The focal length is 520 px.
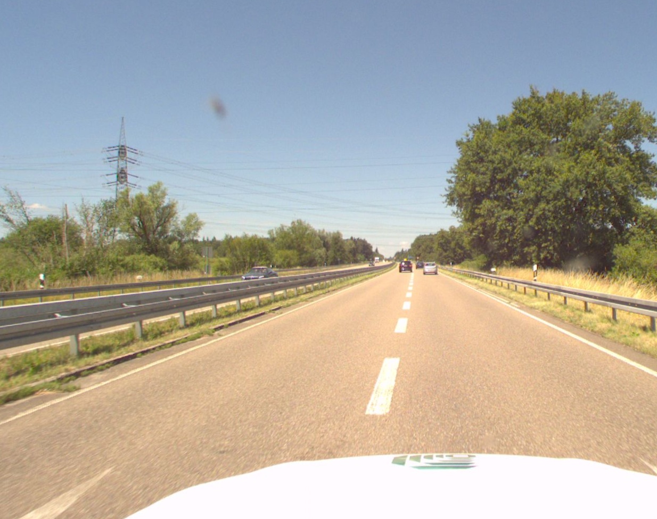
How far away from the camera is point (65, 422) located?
5.67 metres

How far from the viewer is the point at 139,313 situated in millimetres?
11198

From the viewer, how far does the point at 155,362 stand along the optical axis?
893 cm

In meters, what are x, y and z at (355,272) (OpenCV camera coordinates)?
(2.80, 1.12, 46.18)

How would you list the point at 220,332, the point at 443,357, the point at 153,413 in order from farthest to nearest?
the point at 220,332
the point at 443,357
the point at 153,413

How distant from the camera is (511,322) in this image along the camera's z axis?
12112mm

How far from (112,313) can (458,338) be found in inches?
251

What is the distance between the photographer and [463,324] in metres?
12.0

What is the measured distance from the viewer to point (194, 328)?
499 inches

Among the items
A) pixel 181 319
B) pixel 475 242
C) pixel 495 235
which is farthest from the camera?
pixel 475 242

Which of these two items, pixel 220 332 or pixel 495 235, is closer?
pixel 220 332

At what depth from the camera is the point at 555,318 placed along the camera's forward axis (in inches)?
497

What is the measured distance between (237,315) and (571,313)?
9.31 m

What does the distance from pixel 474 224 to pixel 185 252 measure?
37090 mm

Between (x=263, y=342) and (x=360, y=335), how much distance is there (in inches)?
78.2

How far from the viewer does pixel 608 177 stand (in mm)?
31727

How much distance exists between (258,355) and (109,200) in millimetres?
45485

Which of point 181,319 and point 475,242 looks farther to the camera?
point 475,242

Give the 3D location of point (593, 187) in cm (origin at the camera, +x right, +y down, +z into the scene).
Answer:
(1776, -478, 3172)

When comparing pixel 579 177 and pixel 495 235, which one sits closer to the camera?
pixel 579 177

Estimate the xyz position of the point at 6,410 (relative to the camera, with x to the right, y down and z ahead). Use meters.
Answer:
(-3.41, 1.63, 6.44)

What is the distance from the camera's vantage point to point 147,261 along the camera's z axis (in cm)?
5724

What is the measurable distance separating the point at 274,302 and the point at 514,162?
2496 cm
